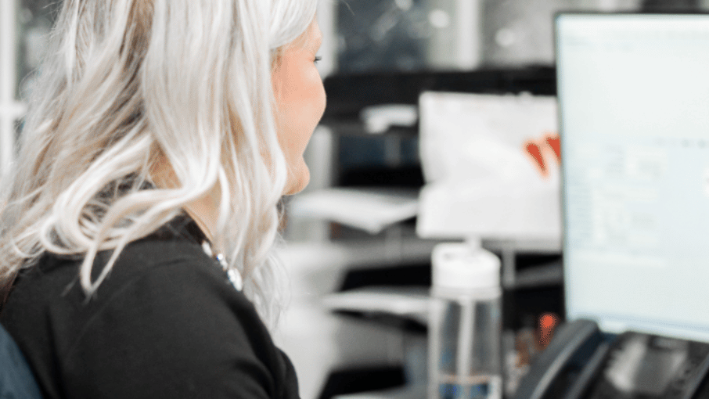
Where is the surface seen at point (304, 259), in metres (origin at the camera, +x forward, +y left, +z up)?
(2.10, 0.08, -0.09)

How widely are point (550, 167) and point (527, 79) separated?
178 mm

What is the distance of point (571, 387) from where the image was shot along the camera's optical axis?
1.59m

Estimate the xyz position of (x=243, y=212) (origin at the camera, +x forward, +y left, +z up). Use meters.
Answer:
(1.02, 0.08, -0.01)

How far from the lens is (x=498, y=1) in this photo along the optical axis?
7.81 feet

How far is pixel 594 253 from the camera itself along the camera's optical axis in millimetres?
1639

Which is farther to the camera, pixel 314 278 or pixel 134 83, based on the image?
pixel 314 278

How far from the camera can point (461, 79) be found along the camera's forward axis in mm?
1960

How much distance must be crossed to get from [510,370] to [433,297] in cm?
15

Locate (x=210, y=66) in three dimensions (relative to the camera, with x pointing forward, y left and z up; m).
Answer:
(0.99, 0.10, 0.10)

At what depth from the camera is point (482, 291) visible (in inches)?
66.7

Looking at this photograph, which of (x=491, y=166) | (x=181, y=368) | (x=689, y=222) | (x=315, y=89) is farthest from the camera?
(x=491, y=166)

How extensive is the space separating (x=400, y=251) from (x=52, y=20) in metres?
0.64

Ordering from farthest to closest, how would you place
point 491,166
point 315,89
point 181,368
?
1. point 491,166
2. point 315,89
3. point 181,368

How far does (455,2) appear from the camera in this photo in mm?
2340

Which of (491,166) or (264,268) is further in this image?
(491,166)

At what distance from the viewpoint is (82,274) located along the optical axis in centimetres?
92

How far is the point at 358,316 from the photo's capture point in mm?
1958

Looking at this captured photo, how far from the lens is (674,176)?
5.05 ft

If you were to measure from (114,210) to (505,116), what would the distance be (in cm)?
97

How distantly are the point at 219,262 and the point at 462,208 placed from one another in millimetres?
832

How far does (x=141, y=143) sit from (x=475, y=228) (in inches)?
33.9

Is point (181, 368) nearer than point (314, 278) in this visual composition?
Yes
